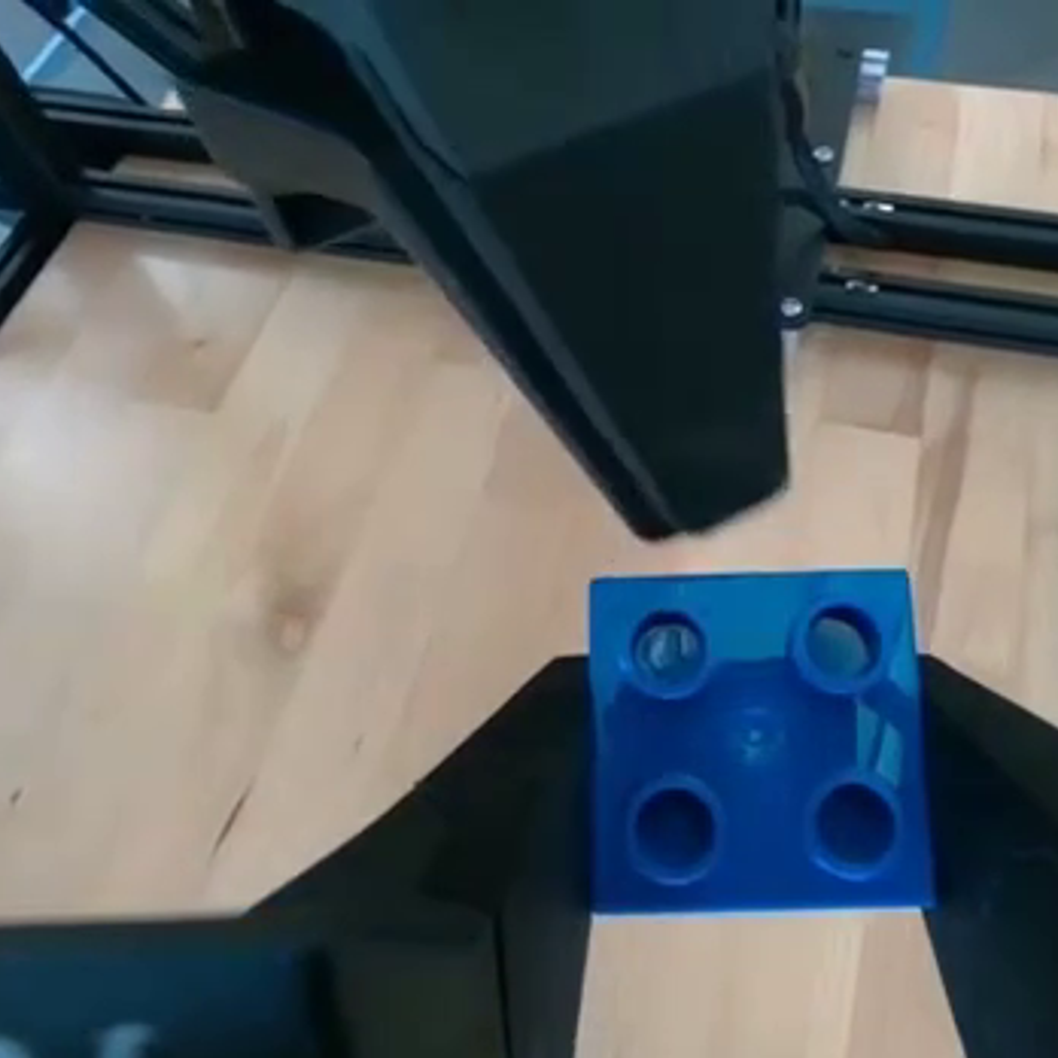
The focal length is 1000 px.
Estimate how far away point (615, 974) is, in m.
0.344
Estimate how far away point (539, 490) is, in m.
0.444
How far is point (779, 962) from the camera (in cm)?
34.4
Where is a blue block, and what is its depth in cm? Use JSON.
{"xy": [755, 667], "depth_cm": 9.8}
